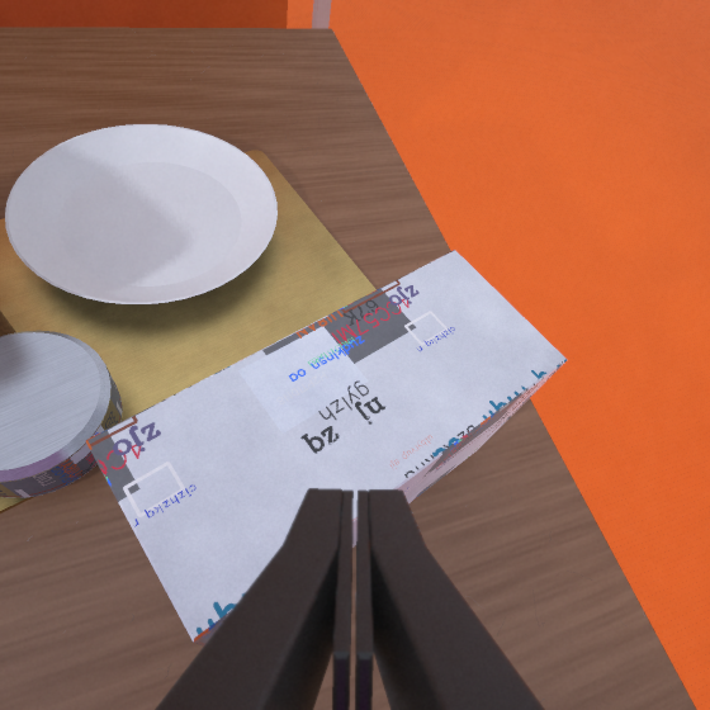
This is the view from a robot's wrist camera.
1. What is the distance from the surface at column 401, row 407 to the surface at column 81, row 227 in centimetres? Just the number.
28.2
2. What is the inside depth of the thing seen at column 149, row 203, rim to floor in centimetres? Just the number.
1.5
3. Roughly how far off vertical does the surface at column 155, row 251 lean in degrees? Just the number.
90
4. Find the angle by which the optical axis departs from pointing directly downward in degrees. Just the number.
33
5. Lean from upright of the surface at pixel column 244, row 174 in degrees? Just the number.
59
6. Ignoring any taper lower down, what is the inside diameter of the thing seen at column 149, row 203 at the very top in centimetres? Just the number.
17.5
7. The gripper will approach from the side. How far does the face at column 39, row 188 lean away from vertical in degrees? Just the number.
60
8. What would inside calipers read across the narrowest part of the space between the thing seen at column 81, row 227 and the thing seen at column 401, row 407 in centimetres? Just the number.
10.2
